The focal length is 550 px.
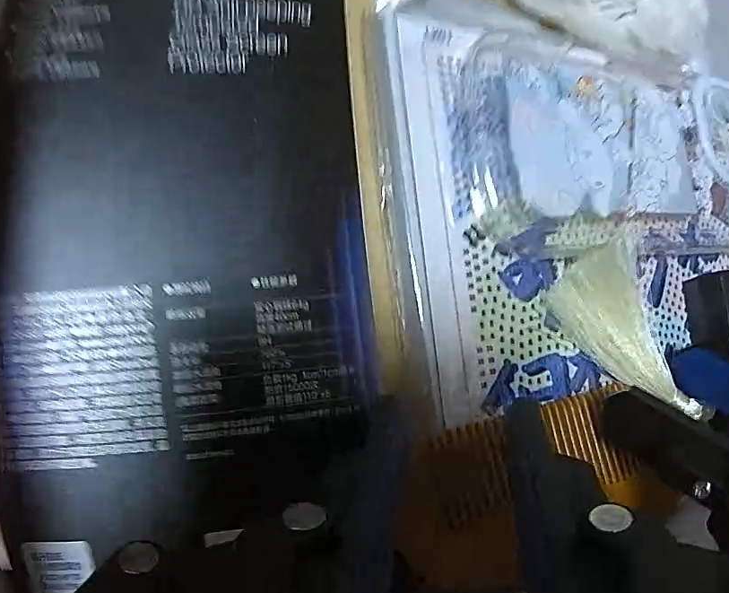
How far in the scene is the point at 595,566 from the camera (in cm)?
7.1

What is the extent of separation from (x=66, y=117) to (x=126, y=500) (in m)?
0.127

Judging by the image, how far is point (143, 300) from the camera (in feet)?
0.541

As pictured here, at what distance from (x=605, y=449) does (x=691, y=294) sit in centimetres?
8.6

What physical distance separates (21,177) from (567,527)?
18.6 cm

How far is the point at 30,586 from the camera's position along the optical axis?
0.140 m

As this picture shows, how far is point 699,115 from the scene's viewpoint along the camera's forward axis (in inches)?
8.04

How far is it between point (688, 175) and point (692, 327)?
0.066 meters

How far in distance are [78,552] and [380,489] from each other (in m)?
0.121

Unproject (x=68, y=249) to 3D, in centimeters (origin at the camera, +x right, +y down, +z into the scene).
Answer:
(-9.7, -1.4, 16.1)

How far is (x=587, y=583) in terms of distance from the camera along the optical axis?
2.67 inches

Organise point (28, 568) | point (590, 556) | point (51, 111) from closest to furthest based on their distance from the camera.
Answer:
point (590, 556) < point (28, 568) < point (51, 111)

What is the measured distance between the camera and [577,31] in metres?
0.198

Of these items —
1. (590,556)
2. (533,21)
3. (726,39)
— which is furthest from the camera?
(726,39)

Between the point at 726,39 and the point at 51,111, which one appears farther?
the point at 726,39

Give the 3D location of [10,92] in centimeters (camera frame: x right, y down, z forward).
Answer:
(-13.1, -7.0, 15.9)

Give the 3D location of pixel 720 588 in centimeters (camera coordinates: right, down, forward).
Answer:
(5.0, 4.4, 5.9)

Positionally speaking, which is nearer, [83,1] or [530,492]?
[530,492]

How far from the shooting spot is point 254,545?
0.077 m

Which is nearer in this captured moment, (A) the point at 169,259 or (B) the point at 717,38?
(A) the point at 169,259

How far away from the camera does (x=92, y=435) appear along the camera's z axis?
0.156 m

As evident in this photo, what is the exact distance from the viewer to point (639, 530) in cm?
7.1

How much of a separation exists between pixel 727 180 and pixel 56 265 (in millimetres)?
274
